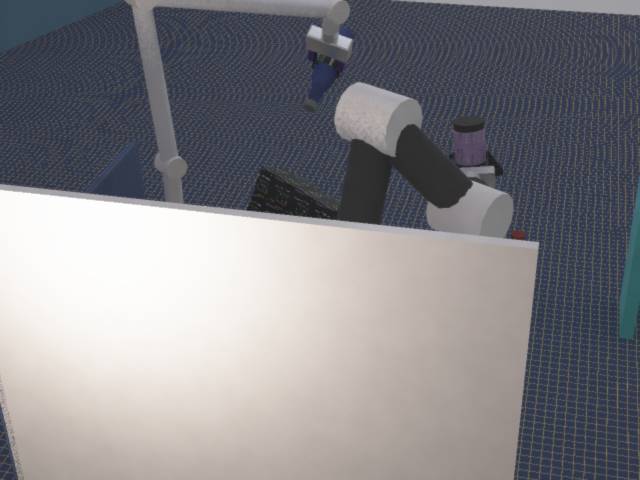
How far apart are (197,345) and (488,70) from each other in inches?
162.89

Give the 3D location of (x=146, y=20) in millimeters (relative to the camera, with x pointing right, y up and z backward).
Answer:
(-363, 459, -2167)

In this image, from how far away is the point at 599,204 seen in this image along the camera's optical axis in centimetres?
434.5

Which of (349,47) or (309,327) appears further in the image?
(349,47)

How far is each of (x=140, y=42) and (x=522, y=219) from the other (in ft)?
7.894

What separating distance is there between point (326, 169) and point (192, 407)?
287.3 centimetres

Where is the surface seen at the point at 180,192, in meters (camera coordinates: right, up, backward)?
(-0.324, 0.110, -2.409)

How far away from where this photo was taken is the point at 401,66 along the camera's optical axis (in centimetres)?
568.8

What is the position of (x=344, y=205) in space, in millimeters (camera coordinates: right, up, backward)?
(45, 64, -1909)

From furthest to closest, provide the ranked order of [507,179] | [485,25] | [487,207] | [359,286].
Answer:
[485,25]
[507,179]
[487,207]
[359,286]

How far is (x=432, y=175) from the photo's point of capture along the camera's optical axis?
1850 mm

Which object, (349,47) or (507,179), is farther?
(507,179)

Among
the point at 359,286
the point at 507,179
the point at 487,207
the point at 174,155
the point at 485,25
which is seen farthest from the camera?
the point at 485,25

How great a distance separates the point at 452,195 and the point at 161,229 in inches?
20.76

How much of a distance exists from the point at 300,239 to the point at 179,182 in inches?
32.91

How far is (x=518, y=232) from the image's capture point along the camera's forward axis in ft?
6.827

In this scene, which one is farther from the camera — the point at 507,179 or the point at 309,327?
the point at 507,179

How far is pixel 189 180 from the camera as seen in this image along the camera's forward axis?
4.596m

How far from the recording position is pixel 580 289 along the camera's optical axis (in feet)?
12.501

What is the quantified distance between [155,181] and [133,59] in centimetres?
150.4

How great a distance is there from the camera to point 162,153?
92.35 inches

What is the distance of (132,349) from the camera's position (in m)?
1.831

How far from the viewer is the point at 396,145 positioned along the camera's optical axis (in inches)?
72.70
